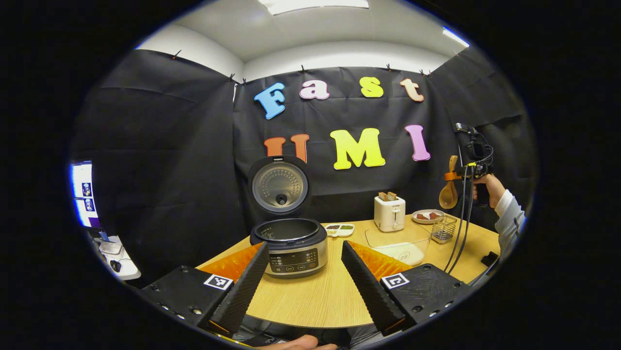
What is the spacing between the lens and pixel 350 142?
3.139ft

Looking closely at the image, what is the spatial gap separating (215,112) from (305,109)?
683mm

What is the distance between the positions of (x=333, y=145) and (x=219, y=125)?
84.1 cm

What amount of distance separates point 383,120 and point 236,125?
1.10 m

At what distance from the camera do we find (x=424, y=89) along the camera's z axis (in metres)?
0.76

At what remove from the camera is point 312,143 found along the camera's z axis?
3.281 ft

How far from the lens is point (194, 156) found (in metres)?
0.77

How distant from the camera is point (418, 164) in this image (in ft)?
2.72

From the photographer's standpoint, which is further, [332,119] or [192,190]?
[332,119]

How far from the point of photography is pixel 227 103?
3.295 feet

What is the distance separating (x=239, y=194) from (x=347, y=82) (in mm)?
1267

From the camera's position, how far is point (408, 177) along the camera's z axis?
84.9 cm

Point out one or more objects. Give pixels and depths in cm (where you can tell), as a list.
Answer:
- small wire-mesh chopstick holder (444, 229)
- round silver rice cooker (291, 245): 35.8 cm
- light sleeve (504, 207)

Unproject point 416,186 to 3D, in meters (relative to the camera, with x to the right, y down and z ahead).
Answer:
(0.712, 0.074, 0.842)

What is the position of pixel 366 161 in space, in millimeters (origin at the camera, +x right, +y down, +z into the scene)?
(362, -107, 933)

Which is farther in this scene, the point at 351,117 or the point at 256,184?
the point at 351,117

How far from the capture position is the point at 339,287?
0.30 meters

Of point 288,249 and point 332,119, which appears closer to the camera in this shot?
point 288,249
